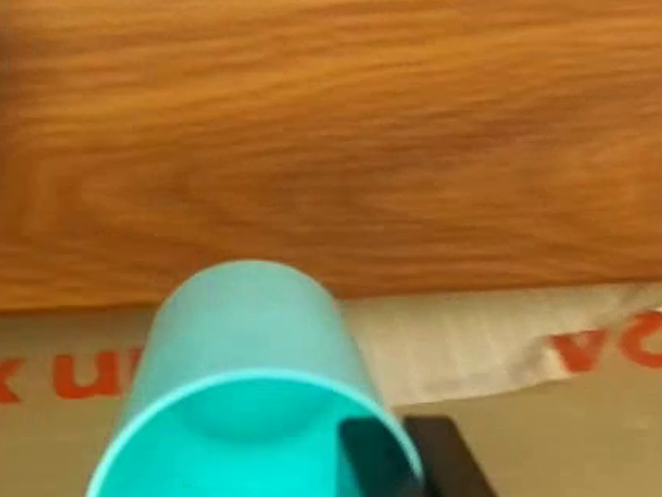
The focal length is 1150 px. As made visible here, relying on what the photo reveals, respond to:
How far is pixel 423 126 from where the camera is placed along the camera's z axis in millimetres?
364

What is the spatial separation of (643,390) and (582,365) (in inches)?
0.78

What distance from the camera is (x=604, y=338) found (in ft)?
1.213

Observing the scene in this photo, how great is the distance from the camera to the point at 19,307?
36.4 centimetres

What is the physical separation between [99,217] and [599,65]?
159mm

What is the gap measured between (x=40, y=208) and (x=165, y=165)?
0.041 metres

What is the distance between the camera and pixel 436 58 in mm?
357

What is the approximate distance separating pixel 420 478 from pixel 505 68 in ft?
0.757

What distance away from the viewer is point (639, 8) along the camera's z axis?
0.362 meters

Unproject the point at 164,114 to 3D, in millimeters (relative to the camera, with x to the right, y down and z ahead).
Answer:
(-50, -40, 349)

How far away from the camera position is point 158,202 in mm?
358

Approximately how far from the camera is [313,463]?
0.663ft

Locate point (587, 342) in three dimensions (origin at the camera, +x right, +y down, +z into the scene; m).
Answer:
(0.079, 0.030, 0.368)

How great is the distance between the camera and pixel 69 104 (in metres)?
0.343

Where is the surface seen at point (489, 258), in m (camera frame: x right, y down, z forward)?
(0.051, 0.004, 0.384)

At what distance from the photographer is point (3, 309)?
1.191 ft
